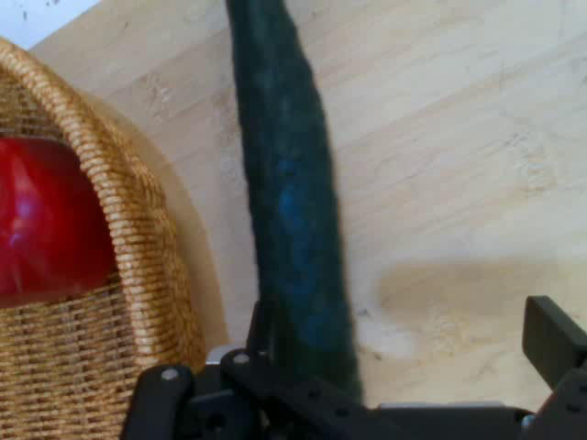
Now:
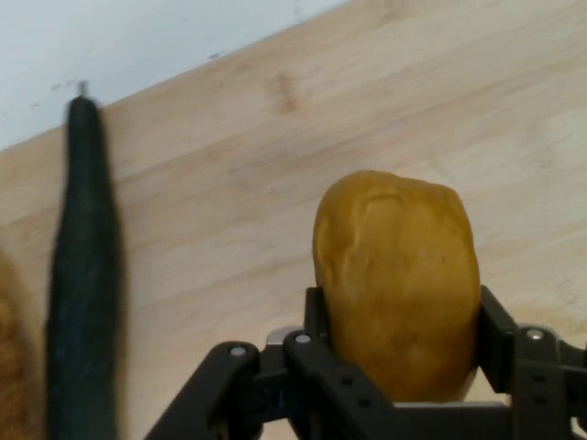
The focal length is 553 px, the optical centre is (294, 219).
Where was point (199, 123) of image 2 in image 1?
out of view
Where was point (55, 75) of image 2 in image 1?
out of view
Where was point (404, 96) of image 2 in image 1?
out of view
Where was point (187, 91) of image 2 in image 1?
out of view
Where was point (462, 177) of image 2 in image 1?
out of view
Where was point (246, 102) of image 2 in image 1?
out of view
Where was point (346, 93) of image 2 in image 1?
out of view
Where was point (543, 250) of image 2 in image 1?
out of view
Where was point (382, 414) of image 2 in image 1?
on the gripper
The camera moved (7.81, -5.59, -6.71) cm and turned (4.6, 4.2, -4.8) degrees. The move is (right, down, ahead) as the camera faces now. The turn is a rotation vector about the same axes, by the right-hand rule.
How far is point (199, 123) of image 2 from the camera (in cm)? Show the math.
Same point in image 1: out of view, so can't triangulate
Depth by eye: about 31.7 cm
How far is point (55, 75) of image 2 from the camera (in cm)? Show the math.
Same point in image 1: out of view, so can't triangulate
Depth by eye: about 35.1 cm
